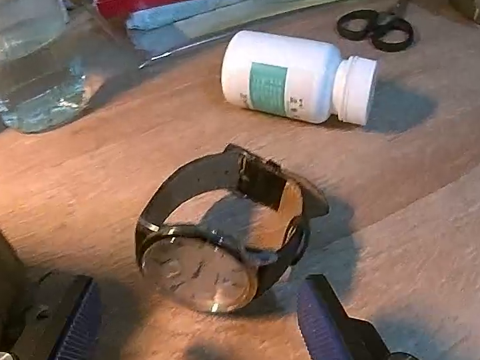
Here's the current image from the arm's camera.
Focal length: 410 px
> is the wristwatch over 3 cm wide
yes
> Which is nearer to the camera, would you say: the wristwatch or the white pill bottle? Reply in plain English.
It's the wristwatch.
